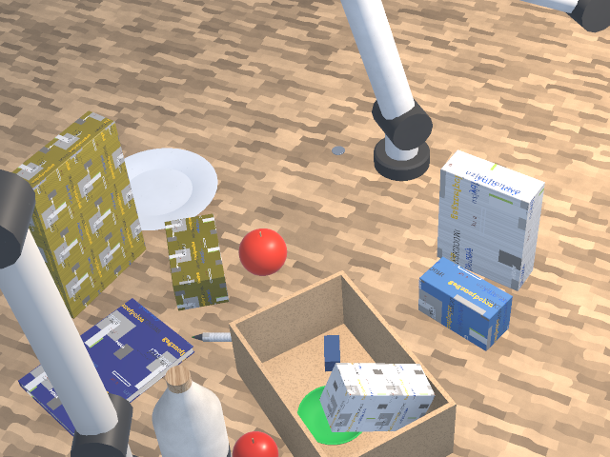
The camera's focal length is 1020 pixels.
Prompt: Depth of the spot at 606,268 from the viewer (meters)? Digits only.
Response: 1.71

Prompt: how far past the box near 83,209 is the plate near 170,185, depth-wise
(in meters) Digits only.
Response: 0.31

Prompt: Is the spot at 8,158 more in the foreground than the block near 331,351?
Response: No.

